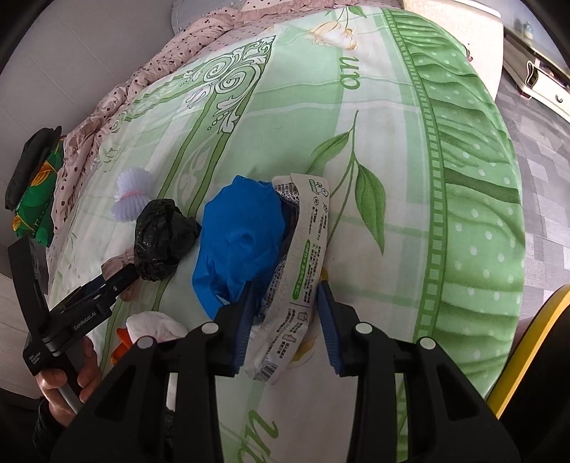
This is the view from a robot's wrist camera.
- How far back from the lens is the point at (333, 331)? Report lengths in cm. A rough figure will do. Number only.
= 8
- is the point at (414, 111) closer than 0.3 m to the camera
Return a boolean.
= true
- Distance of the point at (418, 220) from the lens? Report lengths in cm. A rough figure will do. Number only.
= 12
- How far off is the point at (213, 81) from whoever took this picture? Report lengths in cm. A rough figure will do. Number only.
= 32
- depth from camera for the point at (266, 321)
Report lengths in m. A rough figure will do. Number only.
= 0.10
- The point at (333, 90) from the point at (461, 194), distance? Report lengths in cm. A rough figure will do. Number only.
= 17
